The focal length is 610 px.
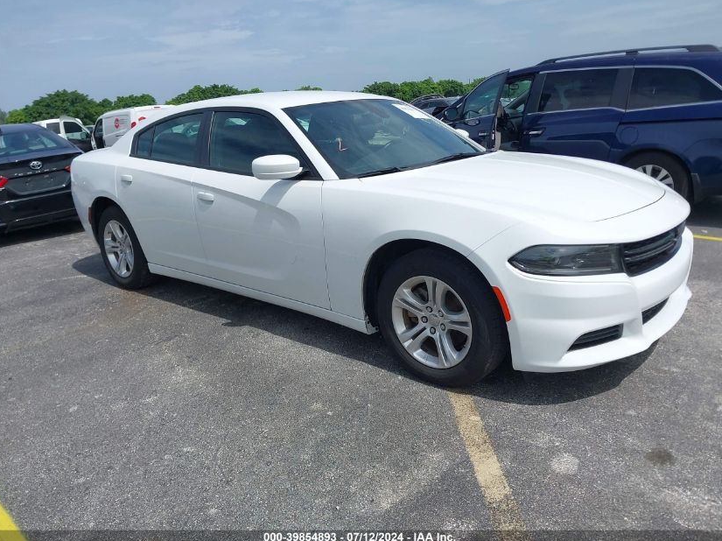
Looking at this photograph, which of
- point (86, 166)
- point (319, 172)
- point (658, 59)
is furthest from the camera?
point (658, 59)

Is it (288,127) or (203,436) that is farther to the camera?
(288,127)

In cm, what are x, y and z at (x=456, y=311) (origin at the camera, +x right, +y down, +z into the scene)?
(50, 21, 320)

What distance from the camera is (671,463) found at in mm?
2556

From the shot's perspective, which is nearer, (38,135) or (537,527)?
(537,527)

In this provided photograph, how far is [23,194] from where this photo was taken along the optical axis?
7.45 metres

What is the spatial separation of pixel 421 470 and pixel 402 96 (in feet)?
116

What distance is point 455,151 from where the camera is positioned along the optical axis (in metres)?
4.16

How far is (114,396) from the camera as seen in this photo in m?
3.51

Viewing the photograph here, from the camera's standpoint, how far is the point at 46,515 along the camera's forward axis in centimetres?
256

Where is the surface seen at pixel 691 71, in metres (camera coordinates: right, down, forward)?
(3.40, -2.05, 6.21)

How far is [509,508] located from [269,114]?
283 centimetres

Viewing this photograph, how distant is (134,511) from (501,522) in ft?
4.90

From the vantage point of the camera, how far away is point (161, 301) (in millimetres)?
5071

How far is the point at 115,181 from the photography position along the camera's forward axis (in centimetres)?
498

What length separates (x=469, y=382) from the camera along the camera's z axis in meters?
3.18

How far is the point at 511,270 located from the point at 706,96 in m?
4.64

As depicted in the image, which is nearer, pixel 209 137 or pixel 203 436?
pixel 203 436

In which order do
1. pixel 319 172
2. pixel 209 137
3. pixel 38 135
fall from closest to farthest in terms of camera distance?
pixel 319 172
pixel 209 137
pixel 38 135

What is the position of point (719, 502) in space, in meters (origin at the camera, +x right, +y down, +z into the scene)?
(1.36, 0.88, 2.30)

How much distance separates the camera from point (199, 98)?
3044 cm

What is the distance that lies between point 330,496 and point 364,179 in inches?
70.5

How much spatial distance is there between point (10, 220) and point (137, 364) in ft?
15.2
